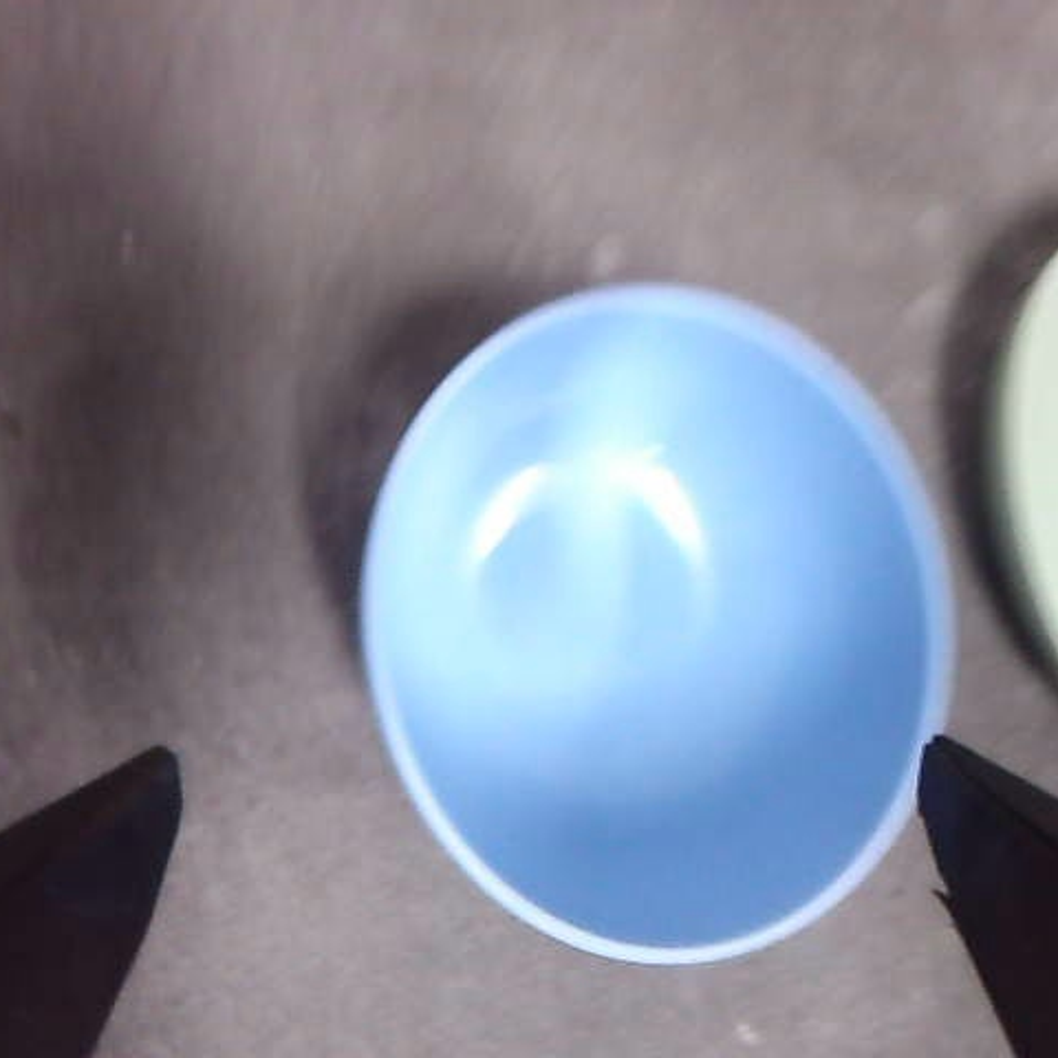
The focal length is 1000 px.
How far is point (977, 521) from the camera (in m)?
0.315
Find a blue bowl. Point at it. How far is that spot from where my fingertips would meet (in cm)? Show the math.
Where the fingertips would meet: at (562, 770), depth ≈ 12.3 cm
Blue bowl: at (657, 596), depth ≈ 26.4 cm
Ahead = object depth − fingertip depth = 26.4 − 12.3 = 14.1 cm
Right of the fingertips ≈ 2.6 cm
Down from the fingertips ≈ -1.2 cm
Distance = √(ahead² + right² + down²) = √(14.1² + 2.6² + (-1.2)²) = 14.4 cm
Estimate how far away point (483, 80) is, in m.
0.264
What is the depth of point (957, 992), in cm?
29.2
